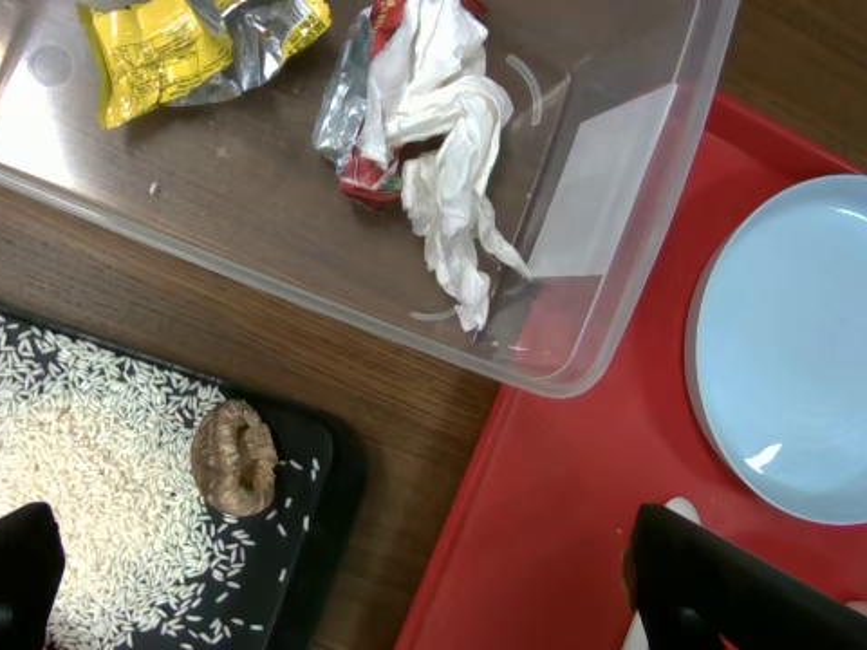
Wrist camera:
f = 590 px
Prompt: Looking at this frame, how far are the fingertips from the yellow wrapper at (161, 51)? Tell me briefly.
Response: 23.3 cm.

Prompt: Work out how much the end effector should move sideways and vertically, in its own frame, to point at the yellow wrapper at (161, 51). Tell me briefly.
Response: You'd move 8.1 cm to the left and 6.8 cm up.

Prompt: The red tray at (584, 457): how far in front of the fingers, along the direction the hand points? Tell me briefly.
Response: 17.5 cm in the pointing direction.

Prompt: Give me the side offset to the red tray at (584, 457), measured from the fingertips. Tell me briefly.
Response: 12.4 cm to the right, roughly.

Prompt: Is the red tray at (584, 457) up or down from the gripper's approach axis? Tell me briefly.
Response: It's down.

